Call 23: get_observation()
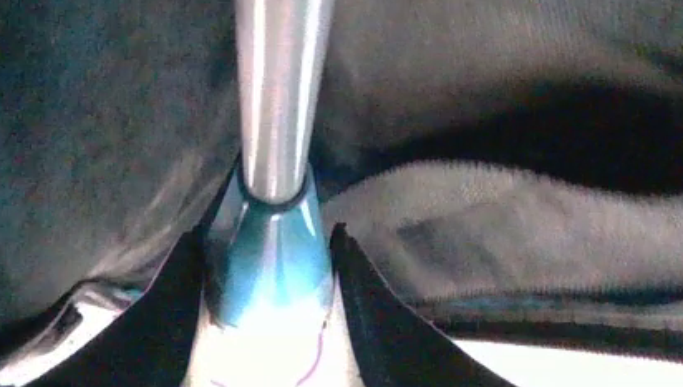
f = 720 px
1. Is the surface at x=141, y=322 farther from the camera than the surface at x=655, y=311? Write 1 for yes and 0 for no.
0
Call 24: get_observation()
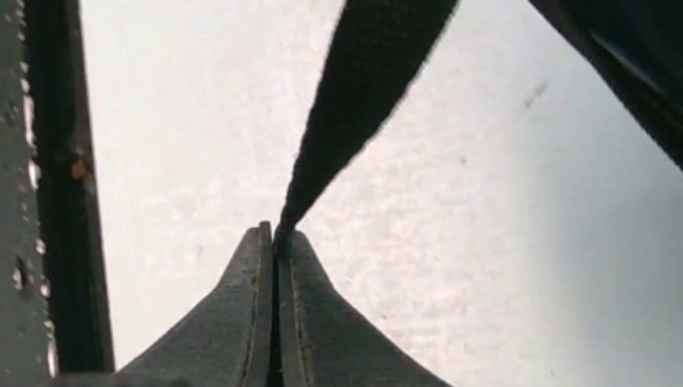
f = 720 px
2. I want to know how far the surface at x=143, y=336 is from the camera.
That's 10 inches.
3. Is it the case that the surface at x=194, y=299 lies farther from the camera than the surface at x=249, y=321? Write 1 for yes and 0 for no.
1
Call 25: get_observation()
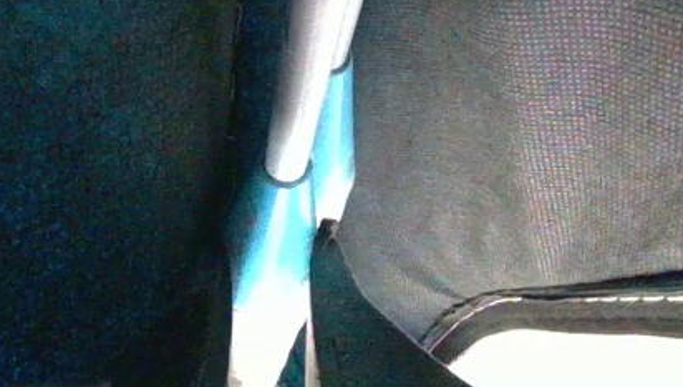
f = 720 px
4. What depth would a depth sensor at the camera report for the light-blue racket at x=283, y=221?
Somewhere near 5 inches.
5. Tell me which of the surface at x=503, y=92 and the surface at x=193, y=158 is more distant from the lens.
It would be the surface at x=503, y=92.
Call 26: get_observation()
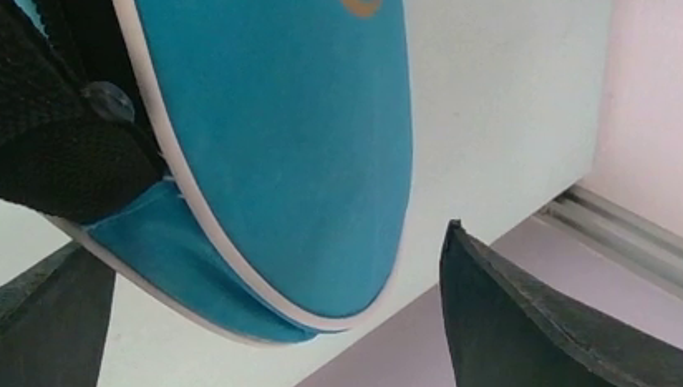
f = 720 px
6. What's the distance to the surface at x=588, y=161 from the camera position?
Somewhere near 23 inches.
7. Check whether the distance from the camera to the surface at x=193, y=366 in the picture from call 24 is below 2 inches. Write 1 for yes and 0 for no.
0
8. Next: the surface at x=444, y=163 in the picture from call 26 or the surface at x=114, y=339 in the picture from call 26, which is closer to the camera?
the surface at x=114, y=339 in the picture from call 26
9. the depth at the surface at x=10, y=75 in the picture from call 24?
Maybe 12 inches.
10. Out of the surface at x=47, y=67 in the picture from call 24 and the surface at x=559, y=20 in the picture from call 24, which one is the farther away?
The farther one is the surface at x=47, y=67 in the picture from call 24.
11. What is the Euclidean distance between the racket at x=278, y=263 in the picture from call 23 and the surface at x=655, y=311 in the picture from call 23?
~3 inches
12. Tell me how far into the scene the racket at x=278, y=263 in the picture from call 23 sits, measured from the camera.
5 inches.
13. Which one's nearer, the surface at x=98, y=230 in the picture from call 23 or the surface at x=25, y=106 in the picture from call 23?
Pretty sure it's the surface at x=25, y=106 in the picture from call 23.
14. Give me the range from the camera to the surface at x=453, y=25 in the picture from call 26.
16 inches, roughly.
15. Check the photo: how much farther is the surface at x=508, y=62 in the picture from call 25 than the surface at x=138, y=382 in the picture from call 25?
The surface at x=508, y=62 in the picture from call 25 sits 4 inches further back.
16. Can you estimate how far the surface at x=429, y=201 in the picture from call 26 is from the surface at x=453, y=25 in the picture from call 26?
About 5 inches apart.
